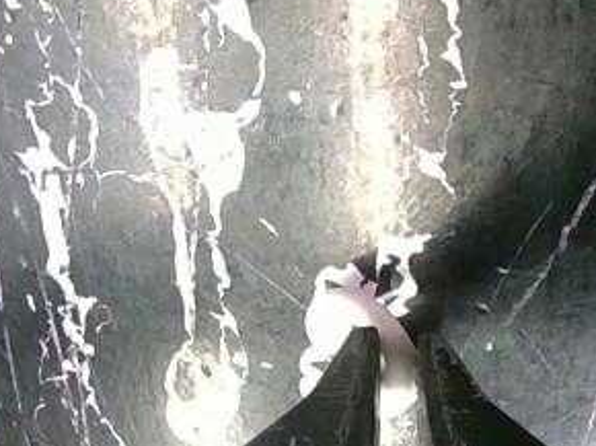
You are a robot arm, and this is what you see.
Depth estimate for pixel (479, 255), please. 0.147 meters or so.
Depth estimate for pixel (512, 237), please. 0.143 meters or so.
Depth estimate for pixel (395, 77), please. 0.140 meters or so.
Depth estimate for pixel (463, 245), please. 0.148 meters or so.
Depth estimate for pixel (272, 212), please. 0.165 meters or so.
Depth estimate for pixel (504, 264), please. 0.146 meters or so.
